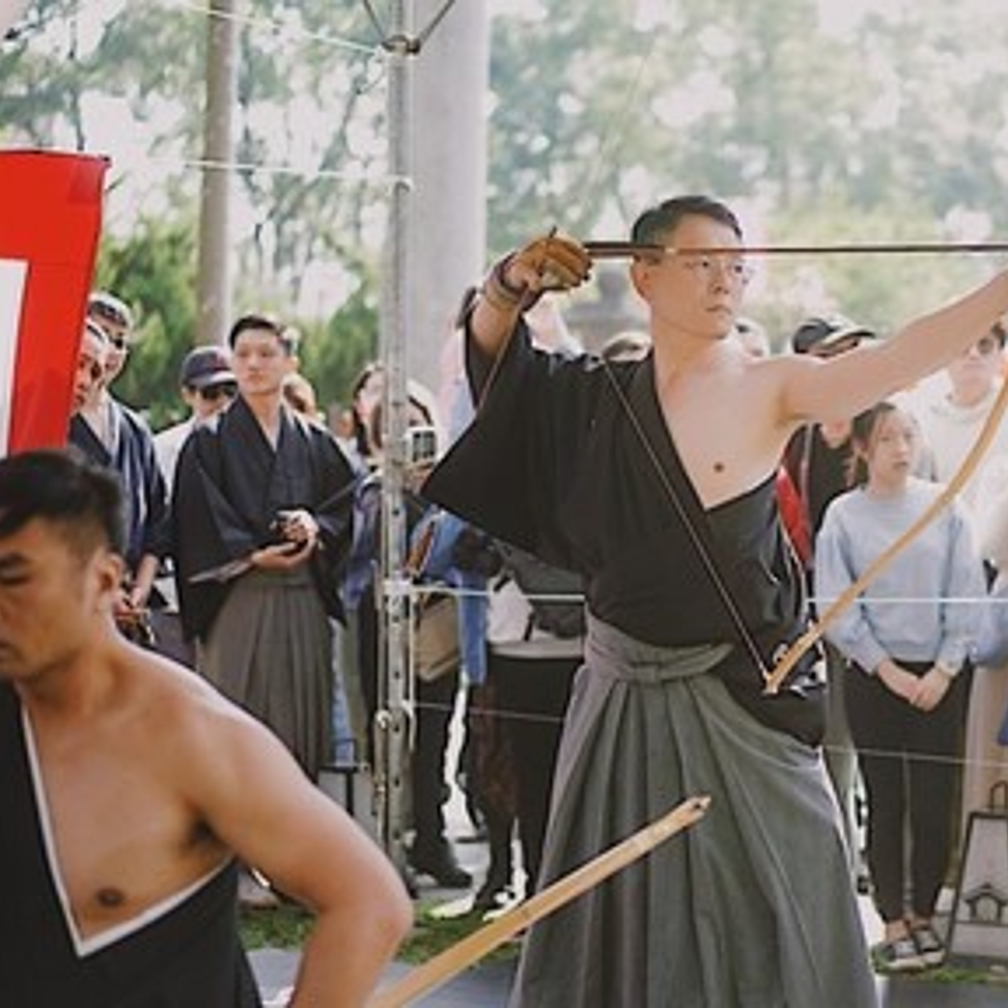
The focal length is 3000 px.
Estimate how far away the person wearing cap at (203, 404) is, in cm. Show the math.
Edges: (222, 345), (166, 488)
Real size ≈ 38.1 cm
Size in the image = √((222 − 166)² + (488 − 345)²) = 154 px
Distance from the camera = focal length × real size ÷ size in the image = 3000 × 38.1 ÷ 154 = 742.2 cm
